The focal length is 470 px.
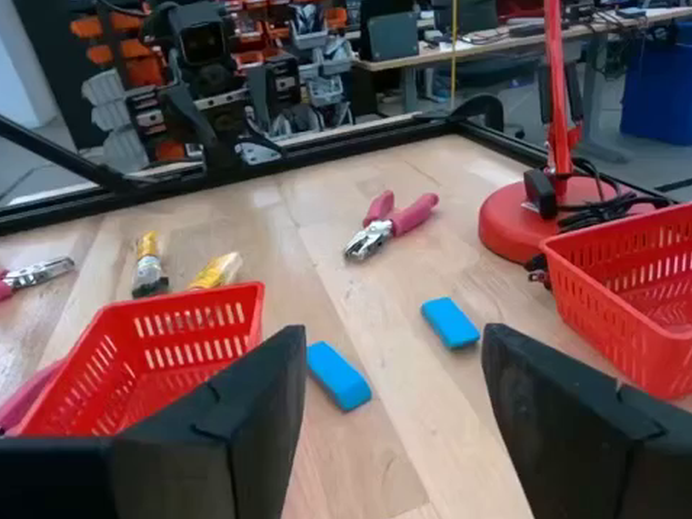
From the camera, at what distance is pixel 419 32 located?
254.8cm

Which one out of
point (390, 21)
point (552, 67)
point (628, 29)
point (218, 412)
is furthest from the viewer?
point (628, 29)

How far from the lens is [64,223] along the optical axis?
644 mm

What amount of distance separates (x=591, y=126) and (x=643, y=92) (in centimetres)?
38.9

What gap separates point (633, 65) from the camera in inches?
116.43

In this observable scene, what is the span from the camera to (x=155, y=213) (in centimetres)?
62.7

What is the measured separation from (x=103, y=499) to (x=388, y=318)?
32.2 cm

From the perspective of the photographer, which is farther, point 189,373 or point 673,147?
point 673,147

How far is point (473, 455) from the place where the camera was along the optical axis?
240 millimetres

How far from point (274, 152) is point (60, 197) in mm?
315

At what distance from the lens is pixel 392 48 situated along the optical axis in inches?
87.68

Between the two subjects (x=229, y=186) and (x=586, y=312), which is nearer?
(x=586, y=312)

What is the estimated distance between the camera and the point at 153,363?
0.329 metres

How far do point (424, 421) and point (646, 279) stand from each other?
0.197 m

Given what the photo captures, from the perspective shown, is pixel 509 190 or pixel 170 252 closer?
pixel 509 190

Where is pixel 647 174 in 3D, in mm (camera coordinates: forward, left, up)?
(2525, -1642, 462)

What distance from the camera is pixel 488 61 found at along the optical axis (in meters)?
3.186

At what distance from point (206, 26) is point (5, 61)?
4576 millimetres

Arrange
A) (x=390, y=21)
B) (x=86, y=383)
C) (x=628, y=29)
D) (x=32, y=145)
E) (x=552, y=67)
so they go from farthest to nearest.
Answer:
1. (x=628, y=29)
2. (x=390, y=21)
3. (x=32, y=145)
4. (x=552, y=67)
5. (x=86, y=383)

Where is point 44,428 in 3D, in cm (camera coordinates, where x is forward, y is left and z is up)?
(24.1, 15.5, -8.7)

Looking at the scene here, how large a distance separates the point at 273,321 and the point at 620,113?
12.192ft

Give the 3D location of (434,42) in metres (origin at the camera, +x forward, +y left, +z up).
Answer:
(2.440, -0.461, 1.129)

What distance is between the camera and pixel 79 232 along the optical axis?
60.3 centimetres
